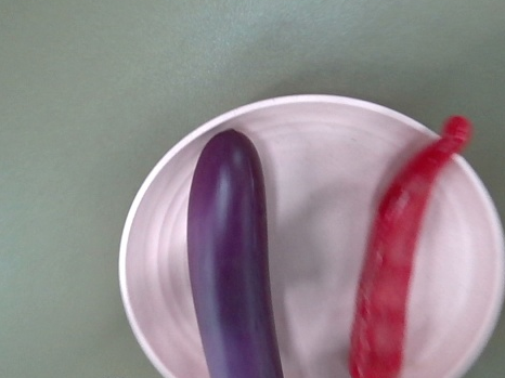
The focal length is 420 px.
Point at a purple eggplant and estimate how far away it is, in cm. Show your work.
Location: (228, 236)
Edge pixels: (197, 315), (271, 306)
Size in pixels = √((271 - 197)² + (315 - 306)²) = 75 px
Physical size ≈ 3.5 cm
Depth = focal length · physical size / size in pixels = 420 · 3.5 / 75 = 19.6 cm
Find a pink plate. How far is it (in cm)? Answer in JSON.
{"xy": [332, 151], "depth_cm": 20.9}
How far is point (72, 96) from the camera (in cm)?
20.9
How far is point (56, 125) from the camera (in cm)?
21.5
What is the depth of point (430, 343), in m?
0.239
